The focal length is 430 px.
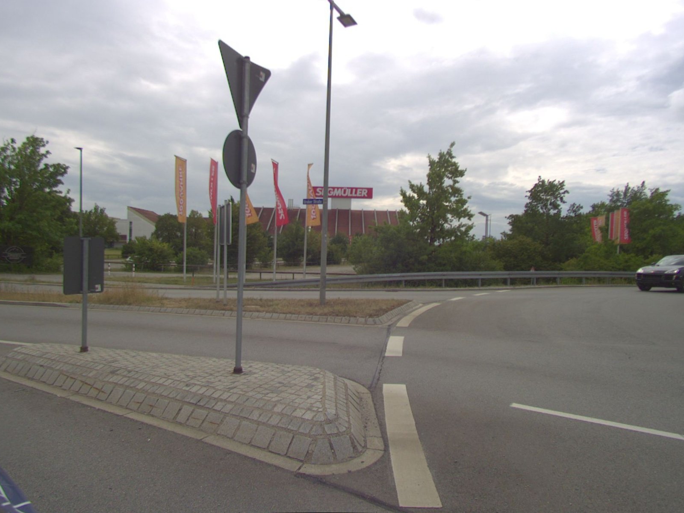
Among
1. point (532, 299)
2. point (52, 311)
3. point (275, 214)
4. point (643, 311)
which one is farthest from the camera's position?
point (275, 214)

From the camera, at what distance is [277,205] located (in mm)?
27827

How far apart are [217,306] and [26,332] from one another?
13.7 ft

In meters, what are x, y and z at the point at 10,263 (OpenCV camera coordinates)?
(-24.50, 0.54, 30.61)

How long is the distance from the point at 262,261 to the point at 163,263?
2105 cm

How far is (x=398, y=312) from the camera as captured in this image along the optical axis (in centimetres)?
1083

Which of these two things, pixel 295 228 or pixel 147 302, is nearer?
pixel 147 302

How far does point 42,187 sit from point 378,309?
31.4m

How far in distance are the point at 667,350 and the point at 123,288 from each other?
21151 mm

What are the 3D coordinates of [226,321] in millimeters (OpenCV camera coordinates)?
(-2605, 1425, 9526)

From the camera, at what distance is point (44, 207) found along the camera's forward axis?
108 ft

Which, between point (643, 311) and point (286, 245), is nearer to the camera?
point (643, 311)

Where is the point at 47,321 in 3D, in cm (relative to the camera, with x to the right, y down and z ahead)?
(-696, 150, 982)

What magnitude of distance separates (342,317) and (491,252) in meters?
34.1

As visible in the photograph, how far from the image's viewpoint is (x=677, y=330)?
8.94m

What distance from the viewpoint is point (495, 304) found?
542 inches

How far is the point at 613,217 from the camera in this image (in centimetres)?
5598

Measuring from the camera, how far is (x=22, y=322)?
9.72 m

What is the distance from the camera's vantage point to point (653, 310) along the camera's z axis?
1250 cm

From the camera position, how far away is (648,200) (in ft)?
171

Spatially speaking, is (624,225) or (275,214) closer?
(275,214)

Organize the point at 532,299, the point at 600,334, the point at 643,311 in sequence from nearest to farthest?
the point at 600,334 → the point at 643,311 → the point at 532,299

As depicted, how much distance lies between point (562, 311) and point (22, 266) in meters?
35.3
